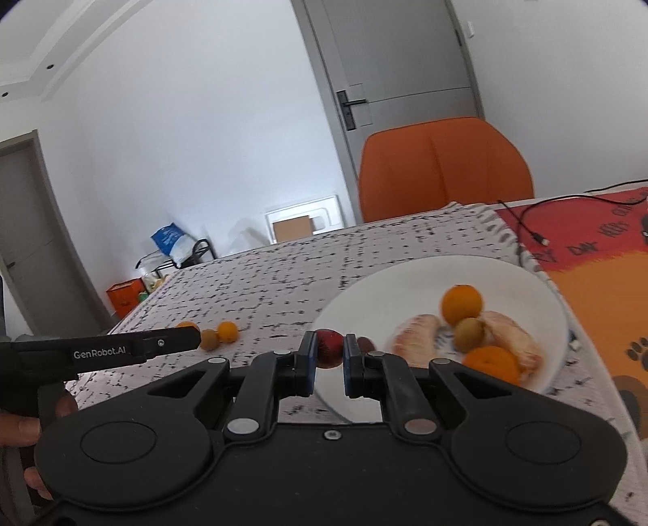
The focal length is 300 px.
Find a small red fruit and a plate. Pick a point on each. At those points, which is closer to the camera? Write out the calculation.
Small red fruit: pixel (328, 348), depth ~ 12.3 cm
Plate: pixel (357, 300), depth ~ 28.7 cm
Comparison: 12.3 < 28.7
Closer: small red fruit
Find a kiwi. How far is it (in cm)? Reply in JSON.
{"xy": [470, 334], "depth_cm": 20.8}
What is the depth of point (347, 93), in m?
1.470
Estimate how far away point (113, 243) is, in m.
2.091
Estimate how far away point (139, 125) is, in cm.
163.0
